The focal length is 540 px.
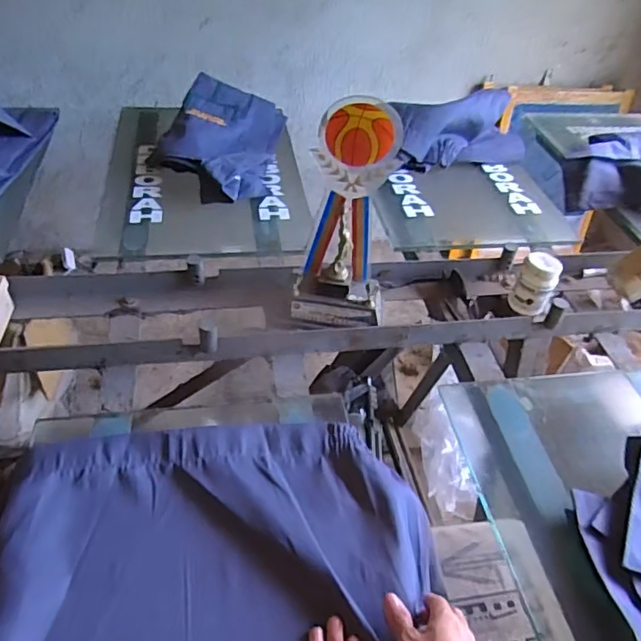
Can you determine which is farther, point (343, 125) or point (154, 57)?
point (154, 57)

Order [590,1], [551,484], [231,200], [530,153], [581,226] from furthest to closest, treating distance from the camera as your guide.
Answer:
[581,226] → [590,1] → [530,153] → [231,200] → [551,484]

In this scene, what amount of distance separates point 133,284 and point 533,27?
1.918 m

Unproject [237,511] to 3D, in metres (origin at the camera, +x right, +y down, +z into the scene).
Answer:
(-0.096, 0.222, 0.628)

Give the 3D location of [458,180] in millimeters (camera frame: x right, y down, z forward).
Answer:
(322, -327, 1260)

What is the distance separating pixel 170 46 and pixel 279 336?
1.675 metres

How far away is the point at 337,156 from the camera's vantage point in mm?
742

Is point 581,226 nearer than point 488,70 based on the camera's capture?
No

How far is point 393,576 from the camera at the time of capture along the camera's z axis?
59.4cm

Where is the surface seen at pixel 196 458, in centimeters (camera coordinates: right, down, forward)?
(-15.6, 17.2, 67.7)

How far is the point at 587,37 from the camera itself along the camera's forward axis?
207.3cm

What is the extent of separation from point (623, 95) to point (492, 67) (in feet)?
1.802

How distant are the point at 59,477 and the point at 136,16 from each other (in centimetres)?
188.4

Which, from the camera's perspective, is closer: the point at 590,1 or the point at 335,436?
the point at 335,436

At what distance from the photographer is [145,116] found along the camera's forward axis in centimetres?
139.1

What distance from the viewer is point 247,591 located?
0.576 meters

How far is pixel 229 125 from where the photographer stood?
4.223 ft

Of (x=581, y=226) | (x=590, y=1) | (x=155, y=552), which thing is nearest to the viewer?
(x=155, y=552)

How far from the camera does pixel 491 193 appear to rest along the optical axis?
1241 millimetres

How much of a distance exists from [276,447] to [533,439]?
0.353 m

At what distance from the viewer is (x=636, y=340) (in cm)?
172.2

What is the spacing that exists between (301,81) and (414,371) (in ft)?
3.980

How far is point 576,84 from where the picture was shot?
2.196 metres
